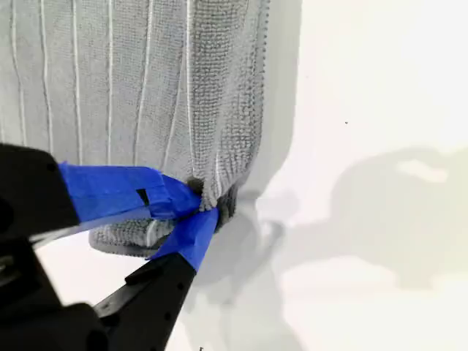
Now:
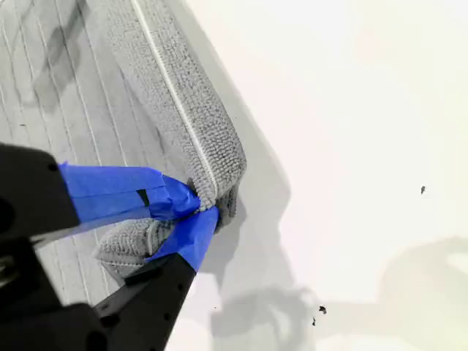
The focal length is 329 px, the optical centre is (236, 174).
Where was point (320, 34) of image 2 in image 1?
out of view
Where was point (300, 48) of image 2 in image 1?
out of view
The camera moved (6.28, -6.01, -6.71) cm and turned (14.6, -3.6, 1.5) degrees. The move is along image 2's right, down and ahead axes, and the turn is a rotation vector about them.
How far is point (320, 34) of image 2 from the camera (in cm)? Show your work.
Match in image 1: out of view, so can't triangulate
Estimated depth ≈ 14.6 cm
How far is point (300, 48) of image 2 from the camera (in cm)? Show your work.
Match in image 1: out of view, so can't triangulate
Estimated depth ≈ 15.1 cm
